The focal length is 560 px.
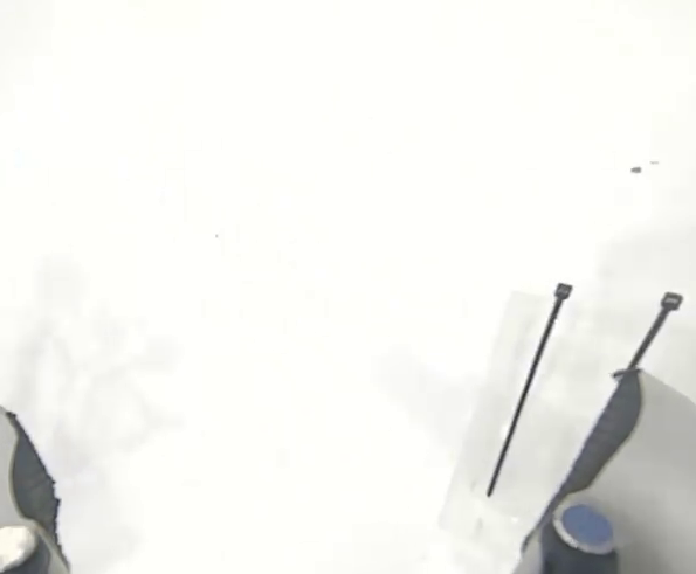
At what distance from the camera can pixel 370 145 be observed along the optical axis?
265mm

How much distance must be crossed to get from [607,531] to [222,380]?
23.9 cm

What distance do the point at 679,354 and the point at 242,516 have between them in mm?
213

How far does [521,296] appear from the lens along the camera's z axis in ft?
0.75

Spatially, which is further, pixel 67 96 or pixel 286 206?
pixel 67 96

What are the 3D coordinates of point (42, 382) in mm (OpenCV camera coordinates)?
(-212, 67, 348)

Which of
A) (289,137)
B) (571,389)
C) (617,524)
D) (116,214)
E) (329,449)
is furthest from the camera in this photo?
(116,214)

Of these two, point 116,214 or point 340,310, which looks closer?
point 340,310

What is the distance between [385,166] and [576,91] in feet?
0.26

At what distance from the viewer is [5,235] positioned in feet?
1.24

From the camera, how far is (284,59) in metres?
0.29

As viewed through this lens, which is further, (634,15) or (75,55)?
(75,55)

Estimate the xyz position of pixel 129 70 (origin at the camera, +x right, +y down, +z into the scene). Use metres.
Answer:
(-0.131, -0.127, 0.337)

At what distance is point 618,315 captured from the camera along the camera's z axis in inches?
8.37

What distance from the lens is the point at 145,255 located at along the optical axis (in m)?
0.32

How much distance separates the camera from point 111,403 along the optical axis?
318 millimetres

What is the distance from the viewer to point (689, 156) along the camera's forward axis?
0.692 feet

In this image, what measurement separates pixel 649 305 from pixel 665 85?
3.10 inches

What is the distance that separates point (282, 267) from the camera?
27.7 cm

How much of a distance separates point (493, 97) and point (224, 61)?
148mm

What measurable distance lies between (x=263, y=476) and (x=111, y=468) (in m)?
0.12

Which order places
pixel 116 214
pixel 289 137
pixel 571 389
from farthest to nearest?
pixel 116 214 → pixel 289 137 → pixel 571 389

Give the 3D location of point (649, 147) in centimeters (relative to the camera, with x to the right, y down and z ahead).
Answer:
(11.1, -4.8, 21.7)
